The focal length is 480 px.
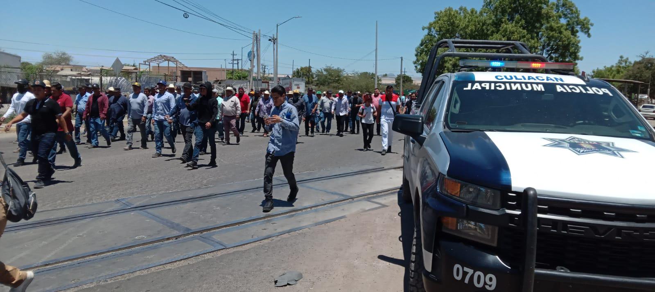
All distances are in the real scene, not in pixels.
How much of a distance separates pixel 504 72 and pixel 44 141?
7.30 meters

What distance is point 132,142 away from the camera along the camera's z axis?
13.5 meters

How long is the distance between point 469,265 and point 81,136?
16.4 metres

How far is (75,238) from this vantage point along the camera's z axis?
5387 mm

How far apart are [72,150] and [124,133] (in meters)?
6.07

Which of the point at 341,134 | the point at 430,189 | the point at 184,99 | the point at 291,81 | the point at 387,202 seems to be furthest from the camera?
the point at 291,81

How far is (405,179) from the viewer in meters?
6.82

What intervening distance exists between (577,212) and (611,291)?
1.53 feet

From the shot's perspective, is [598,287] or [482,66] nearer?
[598,287]

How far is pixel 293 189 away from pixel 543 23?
35.9m

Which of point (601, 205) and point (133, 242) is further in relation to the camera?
point (133, 242)

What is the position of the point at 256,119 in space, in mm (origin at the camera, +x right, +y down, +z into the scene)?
(-2792, -1052, 18953)

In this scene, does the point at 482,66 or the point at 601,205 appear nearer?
the point at 601,205

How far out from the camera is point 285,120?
6605mm

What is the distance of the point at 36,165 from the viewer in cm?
1033

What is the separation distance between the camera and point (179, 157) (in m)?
11.5

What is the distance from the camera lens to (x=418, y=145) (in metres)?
4.50

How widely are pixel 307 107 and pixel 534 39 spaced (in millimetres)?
25691

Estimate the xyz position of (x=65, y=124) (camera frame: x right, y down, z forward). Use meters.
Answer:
(-4.73, -0.39, 8.66)

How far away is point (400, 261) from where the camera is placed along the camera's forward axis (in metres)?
4.85

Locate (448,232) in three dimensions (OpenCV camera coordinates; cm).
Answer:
(74, 52, 292)

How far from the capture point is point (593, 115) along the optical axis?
13.3 feet

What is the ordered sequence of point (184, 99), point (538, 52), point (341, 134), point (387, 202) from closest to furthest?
1. point (387, 202)
2. point (184, 99)
3. point (341, 134)
4. point (538, 52)
